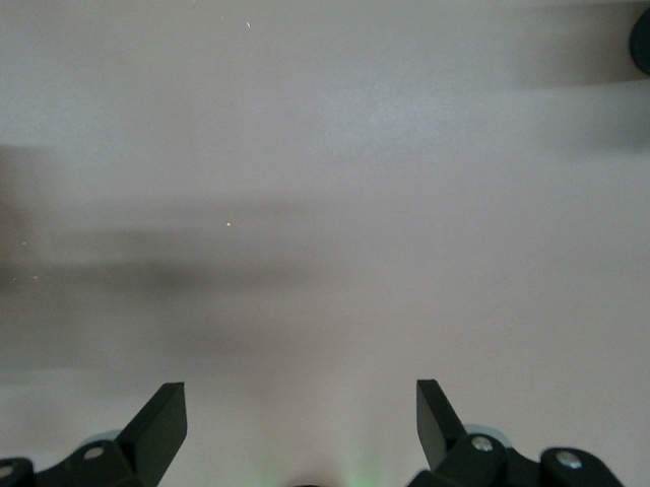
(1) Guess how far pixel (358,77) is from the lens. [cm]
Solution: Around 53.6 cm
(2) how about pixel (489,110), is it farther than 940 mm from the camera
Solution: No
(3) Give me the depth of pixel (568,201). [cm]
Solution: Around 57.4 cm
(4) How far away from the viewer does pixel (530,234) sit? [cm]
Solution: Around 58.6 cm
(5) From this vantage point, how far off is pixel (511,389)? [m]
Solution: Around 0.646 m
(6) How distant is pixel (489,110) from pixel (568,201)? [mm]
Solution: Around 181 mm
